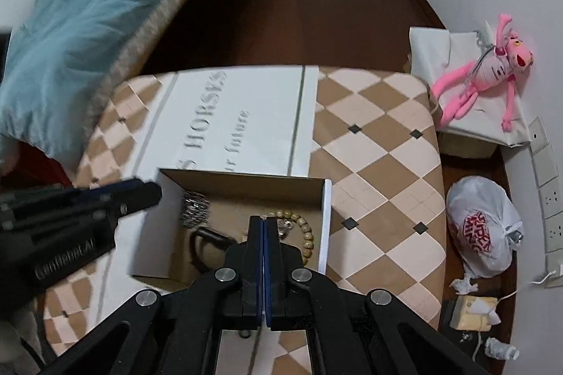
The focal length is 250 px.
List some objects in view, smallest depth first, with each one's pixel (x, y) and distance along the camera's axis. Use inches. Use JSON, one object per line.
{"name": "wooden bead bracelet", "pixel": [308, 245], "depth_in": 9.9}
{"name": "open cardboard box", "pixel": [161, 260], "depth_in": 10.1}

